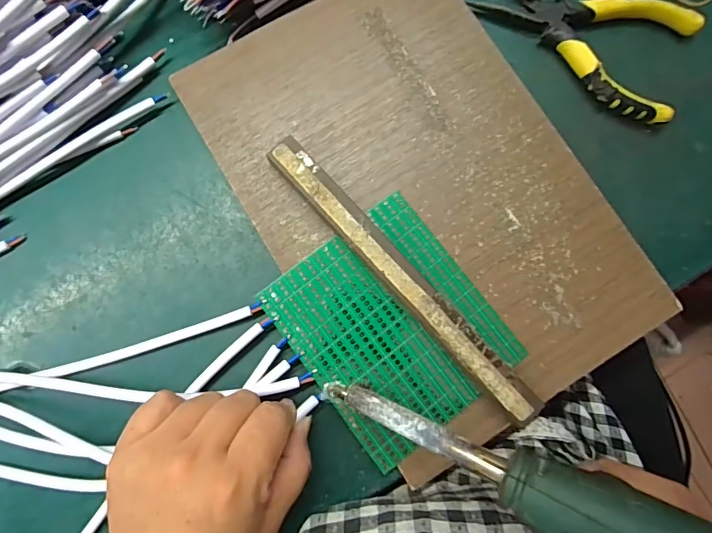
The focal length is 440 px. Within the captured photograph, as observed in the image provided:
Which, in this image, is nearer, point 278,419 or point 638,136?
point 278,419

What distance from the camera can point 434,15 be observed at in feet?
0.955

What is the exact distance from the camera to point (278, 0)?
28.4cm

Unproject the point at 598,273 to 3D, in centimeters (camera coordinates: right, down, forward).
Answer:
(15.2, 0.3, 28.1)

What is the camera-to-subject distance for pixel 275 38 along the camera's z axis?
0.936 ft

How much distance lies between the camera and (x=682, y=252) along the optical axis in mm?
291

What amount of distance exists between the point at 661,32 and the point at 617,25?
0.102 ft

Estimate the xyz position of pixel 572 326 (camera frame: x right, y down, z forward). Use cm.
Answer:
(13.3, 3.6, 27.9)

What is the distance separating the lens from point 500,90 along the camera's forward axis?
0.290 m

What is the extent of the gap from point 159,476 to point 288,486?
65 millimetres

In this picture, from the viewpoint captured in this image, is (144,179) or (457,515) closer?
(457,515)

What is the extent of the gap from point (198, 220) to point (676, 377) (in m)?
1.020

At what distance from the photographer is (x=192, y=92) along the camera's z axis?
281 millimetres

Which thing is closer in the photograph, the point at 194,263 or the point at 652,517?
the point at 652,517

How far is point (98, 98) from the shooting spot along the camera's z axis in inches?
10.73

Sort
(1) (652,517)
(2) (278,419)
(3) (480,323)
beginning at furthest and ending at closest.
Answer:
1. (3) (480,323)
2. (2) (278,419)
3. (1) (652,517)

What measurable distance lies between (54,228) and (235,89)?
14.7cm

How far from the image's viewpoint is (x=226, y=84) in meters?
0.283

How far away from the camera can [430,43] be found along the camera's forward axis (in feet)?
0.953

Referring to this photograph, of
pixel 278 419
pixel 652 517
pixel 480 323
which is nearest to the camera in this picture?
pixel 652 517

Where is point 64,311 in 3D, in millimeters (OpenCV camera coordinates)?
(-181, 27, 273)

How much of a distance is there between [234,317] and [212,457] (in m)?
0.087

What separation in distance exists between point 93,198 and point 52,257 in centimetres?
4.5
